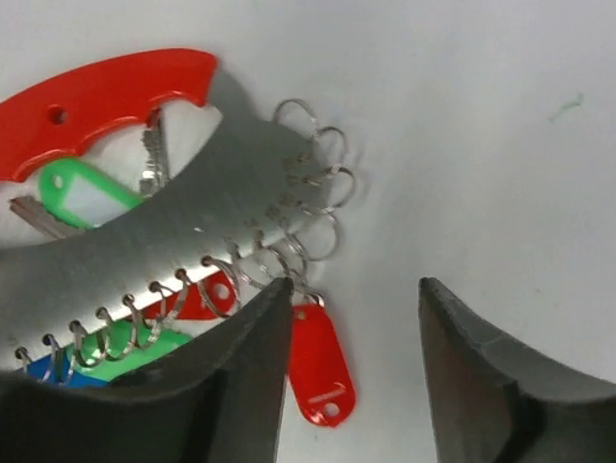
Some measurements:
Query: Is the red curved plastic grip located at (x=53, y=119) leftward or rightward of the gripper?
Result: left
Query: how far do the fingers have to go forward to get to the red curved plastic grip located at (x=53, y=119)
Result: 5.8 cm
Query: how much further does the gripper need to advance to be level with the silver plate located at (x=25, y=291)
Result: 0.7 cm
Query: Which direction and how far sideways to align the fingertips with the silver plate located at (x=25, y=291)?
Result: 11.5 cm left
